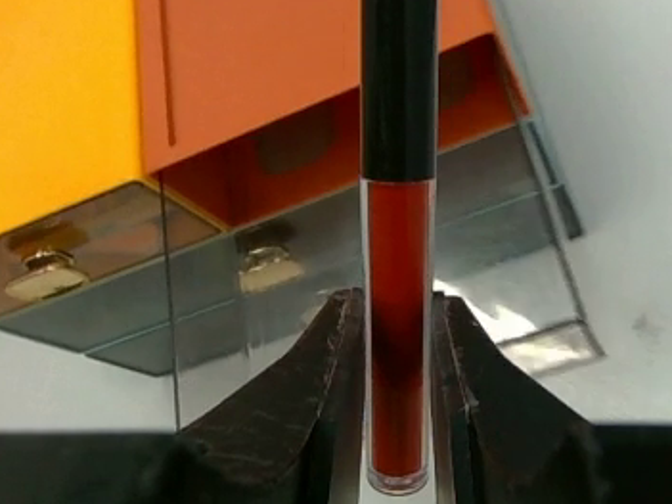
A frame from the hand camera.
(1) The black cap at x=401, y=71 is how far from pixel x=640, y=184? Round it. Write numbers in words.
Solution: sixteen inches
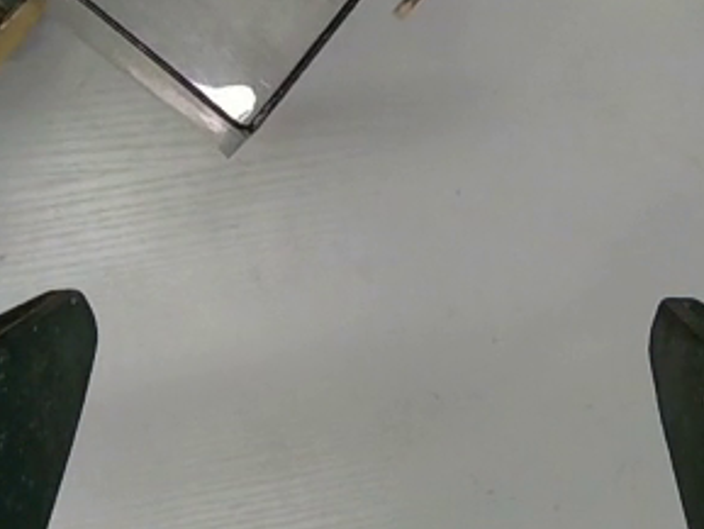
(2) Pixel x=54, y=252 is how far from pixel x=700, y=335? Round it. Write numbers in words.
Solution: fourteen inches
